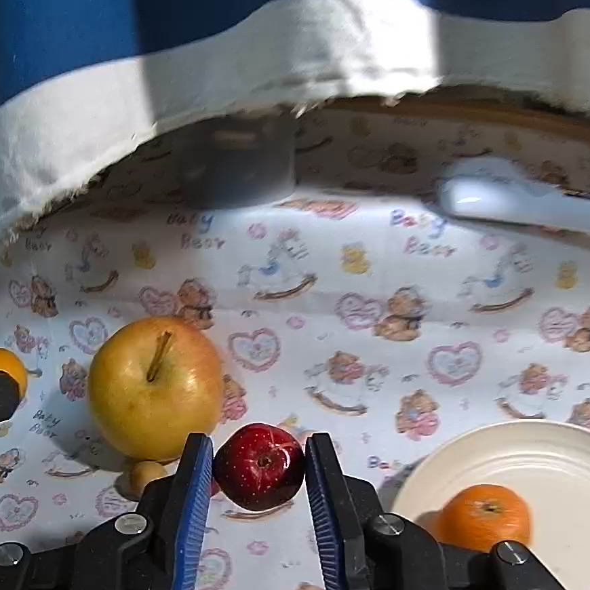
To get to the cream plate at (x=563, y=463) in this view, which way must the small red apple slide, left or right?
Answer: right
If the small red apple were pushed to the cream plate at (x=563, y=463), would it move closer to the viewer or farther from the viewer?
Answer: farther
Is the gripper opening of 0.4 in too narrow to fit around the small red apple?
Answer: yes
